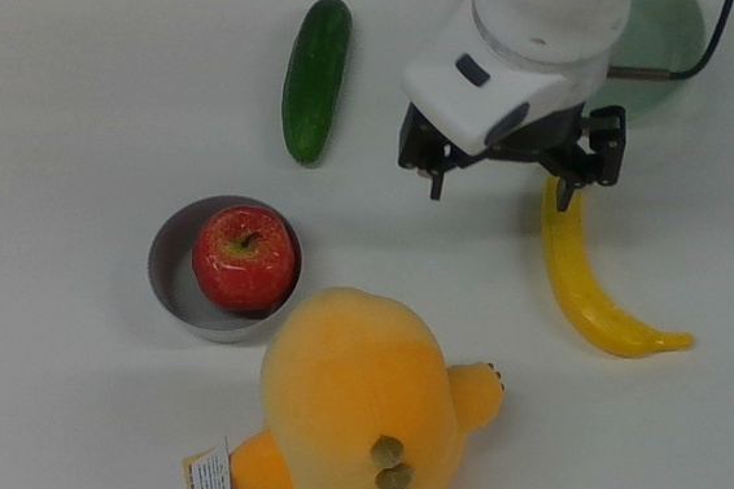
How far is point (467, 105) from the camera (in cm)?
63.9
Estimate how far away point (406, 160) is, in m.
0.791
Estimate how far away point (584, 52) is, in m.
0.626
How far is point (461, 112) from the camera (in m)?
0.640
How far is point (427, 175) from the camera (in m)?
0.818
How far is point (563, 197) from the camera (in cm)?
82.4
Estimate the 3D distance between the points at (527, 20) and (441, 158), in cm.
18.8
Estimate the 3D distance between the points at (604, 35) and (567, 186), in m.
0.197
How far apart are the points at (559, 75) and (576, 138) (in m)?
0.122
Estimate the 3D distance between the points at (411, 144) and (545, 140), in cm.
10.0
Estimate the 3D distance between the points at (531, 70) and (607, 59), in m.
0.046
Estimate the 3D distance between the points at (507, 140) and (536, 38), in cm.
10.7
